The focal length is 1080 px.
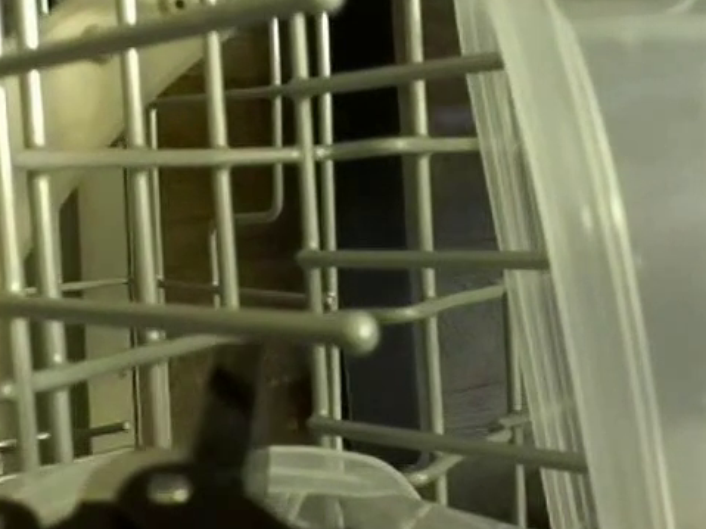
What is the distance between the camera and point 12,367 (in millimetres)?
195

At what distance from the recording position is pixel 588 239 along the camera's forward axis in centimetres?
16.5

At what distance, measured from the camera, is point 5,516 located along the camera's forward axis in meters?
0.109

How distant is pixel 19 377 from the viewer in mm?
194

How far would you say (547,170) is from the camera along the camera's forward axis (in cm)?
16.8

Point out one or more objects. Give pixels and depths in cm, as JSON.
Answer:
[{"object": "rack", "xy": [168, 321], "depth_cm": 16.8}]

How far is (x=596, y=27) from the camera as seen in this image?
0.191 meters

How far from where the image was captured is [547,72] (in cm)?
17.2
